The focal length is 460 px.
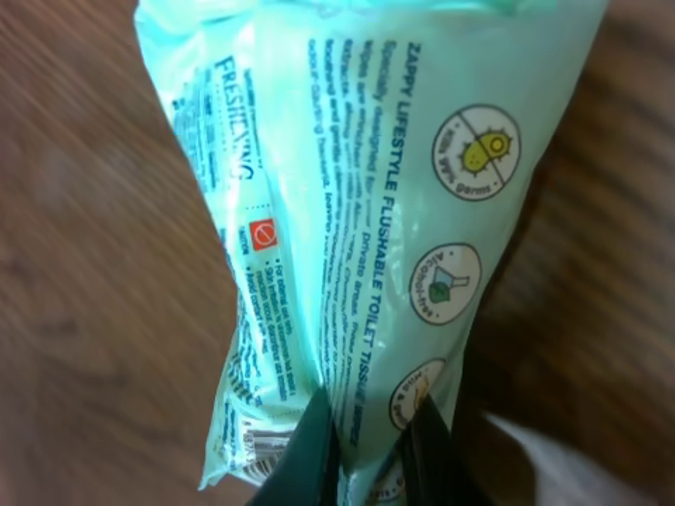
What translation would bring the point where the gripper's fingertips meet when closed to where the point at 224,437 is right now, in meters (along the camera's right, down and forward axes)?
(-0.031, 0.004, 0.003)

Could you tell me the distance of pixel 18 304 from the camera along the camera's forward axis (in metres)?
0.19

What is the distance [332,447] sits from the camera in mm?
67

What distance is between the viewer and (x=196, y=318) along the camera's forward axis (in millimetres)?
141

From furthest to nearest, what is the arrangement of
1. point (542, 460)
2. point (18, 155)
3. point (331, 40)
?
point (18, 155)
point (542, 460)
point (331, 40)

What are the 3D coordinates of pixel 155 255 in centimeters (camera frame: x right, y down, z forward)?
(-5.6, 0.1, 14.5)

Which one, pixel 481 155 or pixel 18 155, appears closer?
pixel 481 155

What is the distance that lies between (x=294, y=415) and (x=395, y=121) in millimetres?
53

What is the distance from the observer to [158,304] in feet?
0.49

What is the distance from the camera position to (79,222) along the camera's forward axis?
0.534 feet

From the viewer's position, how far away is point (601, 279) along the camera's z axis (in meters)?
0.08

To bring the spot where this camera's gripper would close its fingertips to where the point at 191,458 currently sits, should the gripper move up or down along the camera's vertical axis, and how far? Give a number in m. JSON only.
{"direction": "down", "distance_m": 0.033}

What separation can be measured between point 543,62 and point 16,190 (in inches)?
7.45

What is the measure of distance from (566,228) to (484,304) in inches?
0.90

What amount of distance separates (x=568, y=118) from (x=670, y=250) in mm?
30

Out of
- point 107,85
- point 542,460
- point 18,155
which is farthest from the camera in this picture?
point 18,155

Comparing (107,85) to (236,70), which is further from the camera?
(107,85)

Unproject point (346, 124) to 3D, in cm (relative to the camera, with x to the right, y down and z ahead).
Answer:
(0.1, -1.8, 6.4)

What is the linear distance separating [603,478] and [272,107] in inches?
3.74

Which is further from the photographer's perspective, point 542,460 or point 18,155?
point 18,155

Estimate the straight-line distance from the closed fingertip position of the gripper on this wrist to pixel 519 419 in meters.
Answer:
0.03

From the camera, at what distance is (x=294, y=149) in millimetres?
69

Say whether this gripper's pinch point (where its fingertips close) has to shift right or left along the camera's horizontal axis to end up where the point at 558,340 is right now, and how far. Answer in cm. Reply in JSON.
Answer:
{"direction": "right", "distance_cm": 3.7}

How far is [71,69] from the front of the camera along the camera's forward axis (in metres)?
0.15

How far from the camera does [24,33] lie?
6.31 inches

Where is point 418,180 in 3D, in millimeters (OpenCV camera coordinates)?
(12, -10, 65)
